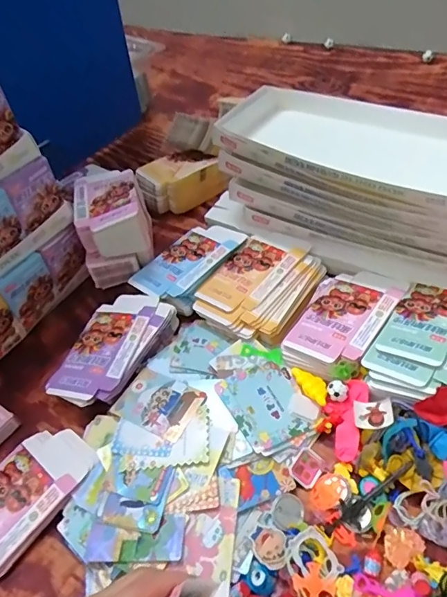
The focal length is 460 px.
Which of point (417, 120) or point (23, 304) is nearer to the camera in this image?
point (23, 304)

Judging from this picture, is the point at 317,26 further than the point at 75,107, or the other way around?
the point at 317,26

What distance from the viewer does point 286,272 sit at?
22.38 inches

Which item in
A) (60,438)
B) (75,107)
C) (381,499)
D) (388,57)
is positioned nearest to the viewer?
(381,499)

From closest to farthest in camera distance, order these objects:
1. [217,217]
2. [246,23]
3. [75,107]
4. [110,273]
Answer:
[110,273]
[217,217]
[75,107]
[246,23]

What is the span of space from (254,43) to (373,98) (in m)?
0.428

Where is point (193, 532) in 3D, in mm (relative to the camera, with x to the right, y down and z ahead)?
(-26, 204, 397)

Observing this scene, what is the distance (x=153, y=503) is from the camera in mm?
413

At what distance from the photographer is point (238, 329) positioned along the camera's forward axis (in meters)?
0.533

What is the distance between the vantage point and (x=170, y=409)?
0.476 metres

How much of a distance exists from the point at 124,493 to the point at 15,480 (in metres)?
0.118

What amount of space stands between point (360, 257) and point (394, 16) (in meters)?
1.134

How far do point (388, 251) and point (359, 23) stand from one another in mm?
1088

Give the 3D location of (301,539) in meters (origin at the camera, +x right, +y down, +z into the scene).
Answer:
(0.066, 0.204, 0.386)

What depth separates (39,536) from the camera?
0.425 metres

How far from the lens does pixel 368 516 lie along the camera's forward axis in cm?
40.4

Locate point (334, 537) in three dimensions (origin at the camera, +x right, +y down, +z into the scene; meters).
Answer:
(0.097, 0.209, 0.399)

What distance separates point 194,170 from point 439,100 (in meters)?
0.509

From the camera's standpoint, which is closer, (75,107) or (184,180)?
(184,180)

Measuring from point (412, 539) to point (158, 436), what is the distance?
24.5 centimetres

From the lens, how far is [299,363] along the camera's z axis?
49.9 cm

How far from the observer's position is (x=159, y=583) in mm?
304

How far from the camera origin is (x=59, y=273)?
60.5 cm
